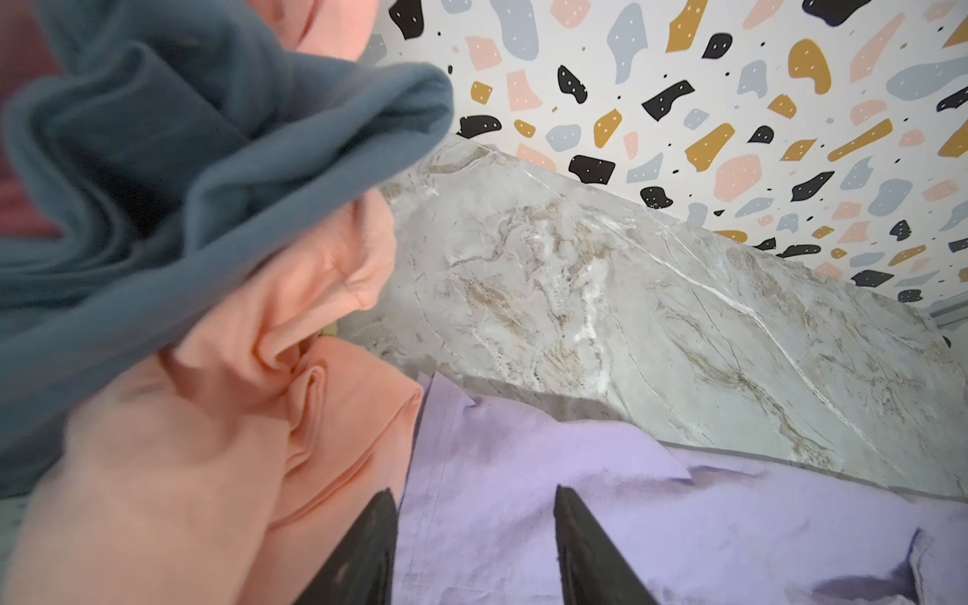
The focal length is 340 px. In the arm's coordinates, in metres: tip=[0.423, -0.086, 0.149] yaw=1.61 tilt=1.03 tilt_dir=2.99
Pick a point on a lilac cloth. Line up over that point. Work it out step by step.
Lilac cloth: pixel (724, 528)
Going straight down, the gripper lands at: (406, 526)
Error right in the picture ≈ 0.250 m
Error up in the picture ≈ -0.002 m
Picture right, in the arm's axes = (cos(yaw), sin(yaw)) = (cos(1.61), sin(1.61)) = (-0.039, 0.999)
Picture up, in the arm's axes = (-sin(yaw), cos(yaw)) = (-0.999, -0.039)
Move = error right × picture right + error up × picture up = 0.250 × (-0.039, 0.999) + (-0.002) × (-0.999, -0.039) = (-0.008, 0.250) m
Target = tip + move = (0.423, -0.086) + (-0.008, 0.250) = (0.415, 0.164) m
Length of the move = √((-0.008)² + 0.250²) = 0.250 m
Lined up before the move (within 0.02 m)? 0.250 ≥ 0.02, so no
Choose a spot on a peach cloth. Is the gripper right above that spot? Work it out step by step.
Peach cloth: pixel (233, 450)
Going straight down, the gripper lands at: (406, 526)
Error right in the picture ≈ -0.068 m
Error up in the picture ≈ 0.016 m
Picture right, in the arm's axes = (cos(yaw), sin(yaw)) = (cos(1.61), sin(1.61)) = (-0.039, 0.999)
Picture up, in the arm's axes = (-sin(yaw), cos(yaw)) = (-0.999, -0.039)
Move = error right × picture right + error up × picture up = -0.068 × (-0.039, 0.999) + 0.016 × (-0.999, -0.039) = (-0.013, -0.069) m
Target = tip + move = (0.423, -0.086) + (-0.013, -0.069) = (0.410, -0.155) m
Length of the move = √((-0.013)² + (-0.069)²) = 0.070 m
Lined up (within 0.02 m)? 0.070 ≥ 0.02, so no
